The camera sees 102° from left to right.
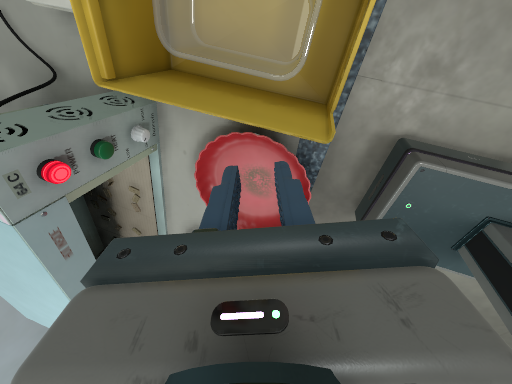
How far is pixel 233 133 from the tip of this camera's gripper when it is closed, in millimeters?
155

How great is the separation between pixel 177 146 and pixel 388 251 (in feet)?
1.23

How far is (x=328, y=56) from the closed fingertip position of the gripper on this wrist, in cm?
18.1

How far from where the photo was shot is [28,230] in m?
0.21

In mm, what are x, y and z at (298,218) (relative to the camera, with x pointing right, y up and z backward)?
(20, -13, -99)

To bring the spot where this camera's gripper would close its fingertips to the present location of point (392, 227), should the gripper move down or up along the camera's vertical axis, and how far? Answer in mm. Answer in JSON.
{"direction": "down", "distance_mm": 26}

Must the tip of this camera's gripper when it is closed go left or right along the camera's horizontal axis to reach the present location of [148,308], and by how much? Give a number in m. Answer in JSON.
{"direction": "left", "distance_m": 0.030}

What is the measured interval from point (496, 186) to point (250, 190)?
83.3 centimetres

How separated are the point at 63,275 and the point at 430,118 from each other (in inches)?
46.18

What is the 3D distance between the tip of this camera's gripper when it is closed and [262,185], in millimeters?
202

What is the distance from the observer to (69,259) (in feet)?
0.90

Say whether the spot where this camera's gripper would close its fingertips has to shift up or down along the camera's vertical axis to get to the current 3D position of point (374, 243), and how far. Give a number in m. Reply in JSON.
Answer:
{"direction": "down", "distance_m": 0.030}

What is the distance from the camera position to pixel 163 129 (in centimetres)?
36.1

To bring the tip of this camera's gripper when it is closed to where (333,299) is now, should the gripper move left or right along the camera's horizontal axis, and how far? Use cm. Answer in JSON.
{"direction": "right", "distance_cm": 1.9}

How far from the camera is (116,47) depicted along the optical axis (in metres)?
0.21

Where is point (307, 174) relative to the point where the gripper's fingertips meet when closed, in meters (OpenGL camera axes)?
(0.083, 0.015, -0.173)

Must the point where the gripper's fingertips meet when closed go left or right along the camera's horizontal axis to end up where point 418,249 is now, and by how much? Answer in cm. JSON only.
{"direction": "right", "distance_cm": 4.9}

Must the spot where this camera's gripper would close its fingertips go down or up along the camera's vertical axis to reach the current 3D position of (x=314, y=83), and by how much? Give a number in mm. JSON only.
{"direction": "up", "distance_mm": 121}

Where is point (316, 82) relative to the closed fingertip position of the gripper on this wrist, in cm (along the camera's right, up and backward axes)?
(7.4, 12.2, -9.3)

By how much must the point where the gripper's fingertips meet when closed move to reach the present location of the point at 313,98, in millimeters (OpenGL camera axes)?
(73, 107, -103)
